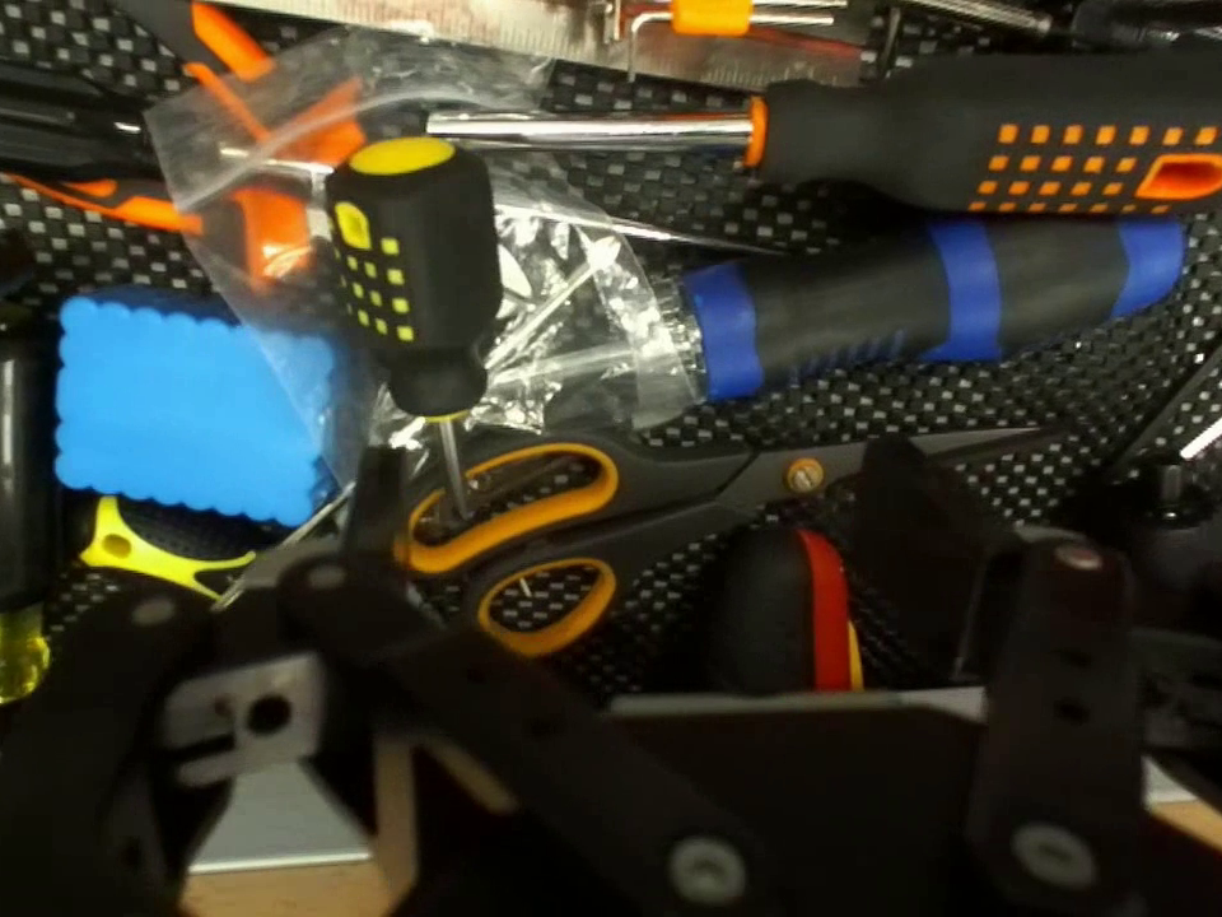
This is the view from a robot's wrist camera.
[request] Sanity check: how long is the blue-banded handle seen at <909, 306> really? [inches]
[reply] 4.2 in
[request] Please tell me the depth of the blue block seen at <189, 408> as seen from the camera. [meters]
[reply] 0.208 m
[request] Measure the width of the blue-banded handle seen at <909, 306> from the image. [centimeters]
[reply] 3.2 cm
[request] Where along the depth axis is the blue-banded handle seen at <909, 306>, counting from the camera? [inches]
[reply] 8.1 in
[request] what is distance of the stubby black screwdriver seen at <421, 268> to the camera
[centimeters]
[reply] 16.9 cm
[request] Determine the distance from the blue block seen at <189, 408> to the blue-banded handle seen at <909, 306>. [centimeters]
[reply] 16.1 cm
